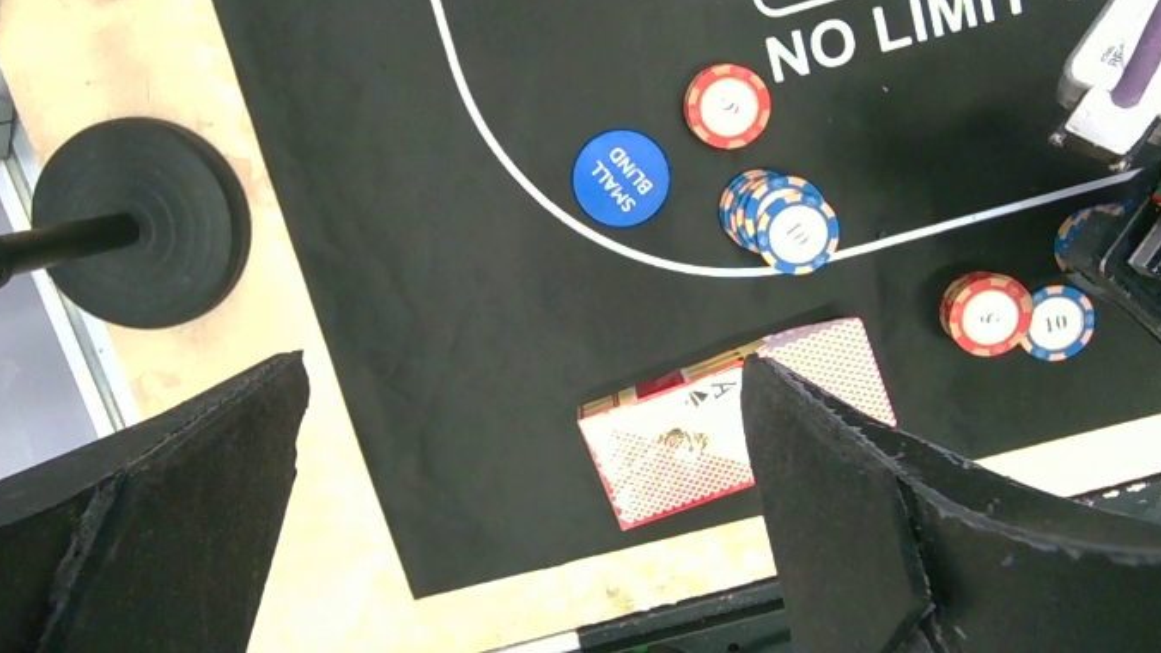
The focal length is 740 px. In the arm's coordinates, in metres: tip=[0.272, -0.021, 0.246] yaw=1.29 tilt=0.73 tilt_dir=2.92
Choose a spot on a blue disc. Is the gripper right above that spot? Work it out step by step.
Blue disc: pixel (619, 172)
Spot straight below the gripper: (565, 240)
Gap right in the image ~ 0.026 m
Gap up in the image ~ 0.036 m
Image right, in the arm's axes = (cos(yaw), sin(yaw)) = (cos(1.29), sin(1.29)) = (0.277, 0.961)
Image up, in the arm's axes = (-sin(yaw), cos(yaw)) = (-0.961, 0.277)
Move = gap right * image right + gap up * image up = 0.026 * (0.277, 0.961) + 0.036 * (-0.961, 0.277) = (-0.027, 0.035) m
Target = tip + move = (0.272, -0.021) + (-0.027, 0.035) = (0.245, 0.014) m
Length of the move = sqrt((-0.027)**2 + 0.035**2) = 0.044 m
Lined up (within 0.02 m)? 0.044 >= 0.02, so no
